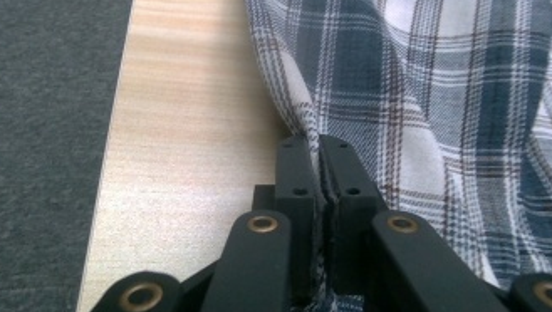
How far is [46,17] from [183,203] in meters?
1.032

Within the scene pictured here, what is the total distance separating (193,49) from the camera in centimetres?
14.5

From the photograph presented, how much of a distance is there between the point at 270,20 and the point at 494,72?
0.100 meters

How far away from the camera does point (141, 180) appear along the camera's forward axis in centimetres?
11.8

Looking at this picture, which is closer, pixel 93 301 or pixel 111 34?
pixel 93 301

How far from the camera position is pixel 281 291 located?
0.055m

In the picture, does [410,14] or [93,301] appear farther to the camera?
[410,14]

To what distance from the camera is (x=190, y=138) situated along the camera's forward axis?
12.9 centimetres

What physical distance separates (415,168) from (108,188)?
96 millimetres

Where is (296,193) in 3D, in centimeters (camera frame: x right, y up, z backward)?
(0.4, -0.8, -8.1)

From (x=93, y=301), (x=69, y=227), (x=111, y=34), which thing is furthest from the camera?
(x=111, y=34)

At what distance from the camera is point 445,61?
169 mm

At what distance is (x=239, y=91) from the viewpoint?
0.142 metres

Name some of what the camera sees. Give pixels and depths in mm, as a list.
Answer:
- tabletop (192, 109): 134 mm

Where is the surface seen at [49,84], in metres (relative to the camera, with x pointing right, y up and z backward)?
(-0.526, 0.166, -0.836)

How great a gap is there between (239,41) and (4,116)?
85.3cm

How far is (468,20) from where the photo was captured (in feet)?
0.556

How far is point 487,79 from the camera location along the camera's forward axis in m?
0.157
